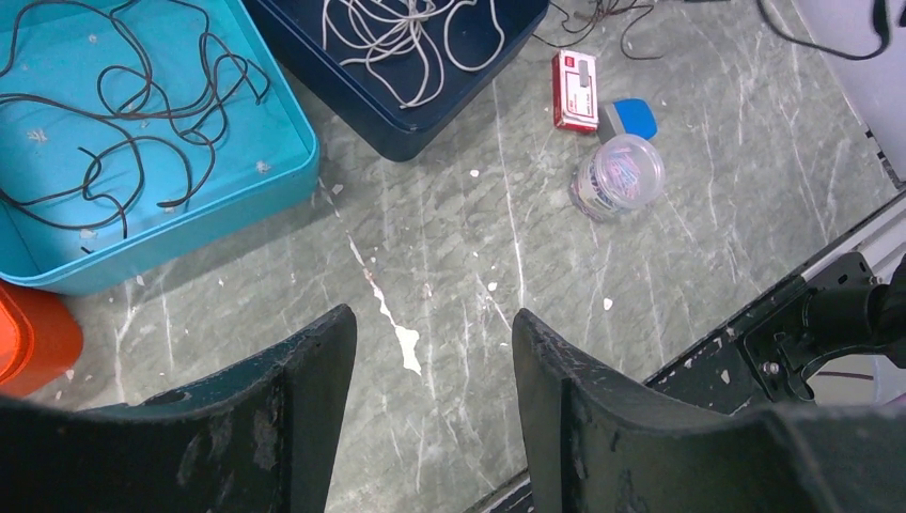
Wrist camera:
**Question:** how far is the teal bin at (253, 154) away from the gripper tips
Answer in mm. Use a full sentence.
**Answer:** Distance from the claw tips to the teal bin at (253, 154) is estimated at 248 millimeters.

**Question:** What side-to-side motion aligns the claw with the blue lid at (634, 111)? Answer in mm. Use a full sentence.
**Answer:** The lateral shift required before the jaws line up with the blue lid at (634, 111) is 169 millimeters right.

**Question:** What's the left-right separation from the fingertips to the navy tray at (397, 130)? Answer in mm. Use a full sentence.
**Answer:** Centering the tool tip on the navy tray at (397, 130) calls for a sideways translation of 33 millimeters left.

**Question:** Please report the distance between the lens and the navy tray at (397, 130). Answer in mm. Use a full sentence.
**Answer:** From the look of it, the navy tray at (397, 130) is 318 millimeters from the camera.

